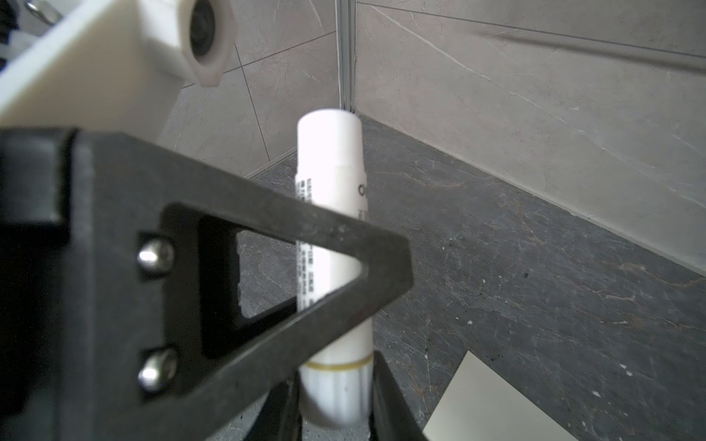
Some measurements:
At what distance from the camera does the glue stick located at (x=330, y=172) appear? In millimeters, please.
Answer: Depth: 78mm.
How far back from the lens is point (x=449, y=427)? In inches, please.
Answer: The camera is 10.6in from point (x=449, y=427).
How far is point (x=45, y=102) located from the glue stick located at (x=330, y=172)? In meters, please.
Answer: Straight line: 0.074m.
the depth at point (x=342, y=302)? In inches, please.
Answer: Around 2.6in.
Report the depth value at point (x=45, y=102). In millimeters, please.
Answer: The camera is 62mm from point (x=45, y=102).
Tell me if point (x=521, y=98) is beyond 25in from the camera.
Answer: no
